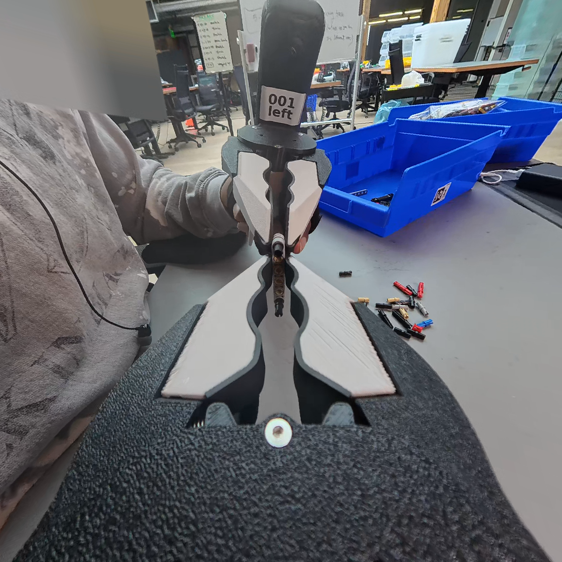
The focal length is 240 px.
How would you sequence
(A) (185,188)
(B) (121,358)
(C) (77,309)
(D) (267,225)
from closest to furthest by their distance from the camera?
(D) (267,225) < (C) (77,309) < (B) (121,358) < (A) (185,188)

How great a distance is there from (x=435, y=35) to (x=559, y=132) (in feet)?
6.655

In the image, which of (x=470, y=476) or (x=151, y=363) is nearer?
(x=470, y=476)

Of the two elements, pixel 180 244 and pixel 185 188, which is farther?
pixel 180 244

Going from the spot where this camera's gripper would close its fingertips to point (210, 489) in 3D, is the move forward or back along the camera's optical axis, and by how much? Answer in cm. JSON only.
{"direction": "back", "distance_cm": 10.9}

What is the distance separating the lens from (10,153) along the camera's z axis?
0.173m

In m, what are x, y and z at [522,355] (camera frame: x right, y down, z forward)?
(0.210, 0.065, 0.205)

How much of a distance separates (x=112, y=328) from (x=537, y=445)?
347 millimetres

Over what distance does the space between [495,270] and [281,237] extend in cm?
30.0

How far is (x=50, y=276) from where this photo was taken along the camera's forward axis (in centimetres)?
17.9

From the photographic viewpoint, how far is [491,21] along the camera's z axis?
14.759 ft

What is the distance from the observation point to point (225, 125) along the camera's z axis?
4.745 m

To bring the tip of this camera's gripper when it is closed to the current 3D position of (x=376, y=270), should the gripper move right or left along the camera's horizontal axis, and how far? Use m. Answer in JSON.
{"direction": "right", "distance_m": 0.124}

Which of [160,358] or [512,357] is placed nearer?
[160,358]

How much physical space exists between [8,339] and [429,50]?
4.865 m

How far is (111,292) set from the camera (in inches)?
9.85

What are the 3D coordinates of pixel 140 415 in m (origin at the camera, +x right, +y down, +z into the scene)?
(-0.035, 0.033, 0.058)

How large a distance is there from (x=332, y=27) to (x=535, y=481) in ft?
8.595

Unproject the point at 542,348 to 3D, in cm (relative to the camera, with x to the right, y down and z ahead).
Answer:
(23.1, 6.0, 20.8)

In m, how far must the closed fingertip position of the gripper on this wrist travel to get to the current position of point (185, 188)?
0.246

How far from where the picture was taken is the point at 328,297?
99 mm

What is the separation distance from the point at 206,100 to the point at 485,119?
5.213 meters

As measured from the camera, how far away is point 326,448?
4.9 cm

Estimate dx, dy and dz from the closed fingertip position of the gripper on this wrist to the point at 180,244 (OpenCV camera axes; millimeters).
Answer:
(-159, -44, 219)

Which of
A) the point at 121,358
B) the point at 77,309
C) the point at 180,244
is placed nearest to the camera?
the point at 77,309

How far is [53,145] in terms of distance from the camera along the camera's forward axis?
0.216m

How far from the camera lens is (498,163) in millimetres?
551
